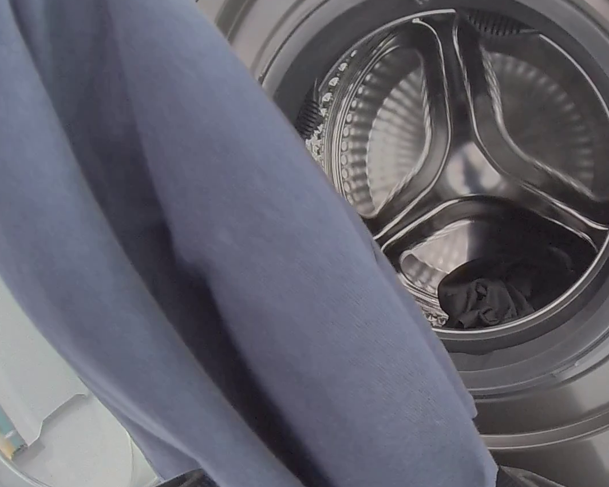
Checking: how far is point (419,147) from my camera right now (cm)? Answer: 44.8cm
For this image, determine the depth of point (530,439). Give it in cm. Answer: 17.3cm
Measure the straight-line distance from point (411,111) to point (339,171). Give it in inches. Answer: 6.5in
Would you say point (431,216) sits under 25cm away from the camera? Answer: No
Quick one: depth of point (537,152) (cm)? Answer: 34.8cm
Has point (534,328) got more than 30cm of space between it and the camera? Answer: No
